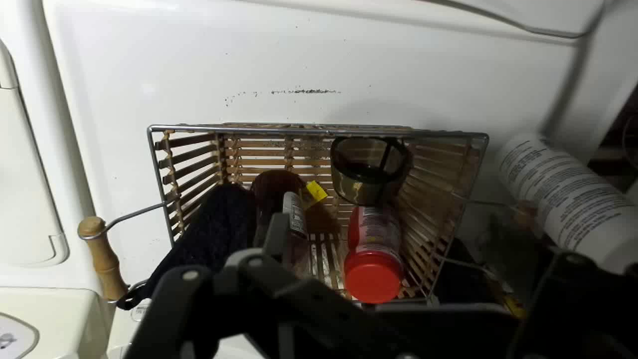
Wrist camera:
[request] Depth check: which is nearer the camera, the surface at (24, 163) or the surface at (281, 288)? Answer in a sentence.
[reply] Comparing the surface at (24, 163) and the surface at (281, 288), the smaller distance from the camera belongs to the surface at (281, 288).
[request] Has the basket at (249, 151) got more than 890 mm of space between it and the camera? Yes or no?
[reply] No
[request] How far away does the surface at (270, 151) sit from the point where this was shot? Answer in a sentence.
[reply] Relative to the camera, the surface at (270, 151) sits at a depth of 453 mm.
